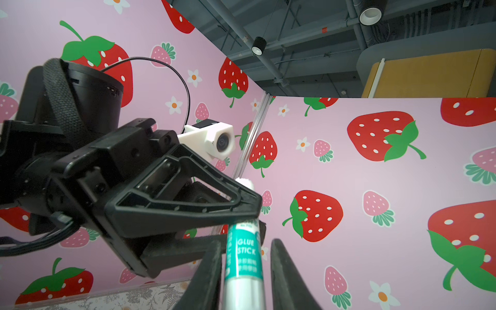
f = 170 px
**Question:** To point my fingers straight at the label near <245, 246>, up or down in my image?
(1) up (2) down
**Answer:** (1) up

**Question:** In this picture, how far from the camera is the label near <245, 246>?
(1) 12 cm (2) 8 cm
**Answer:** (2) 8 cm

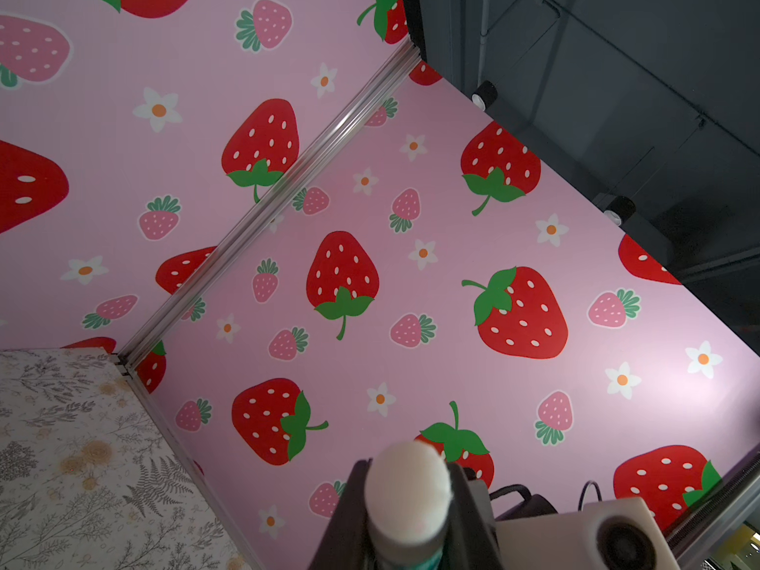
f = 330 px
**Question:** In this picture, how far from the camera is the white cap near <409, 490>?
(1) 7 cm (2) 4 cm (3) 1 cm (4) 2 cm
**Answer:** (1) 7 cm

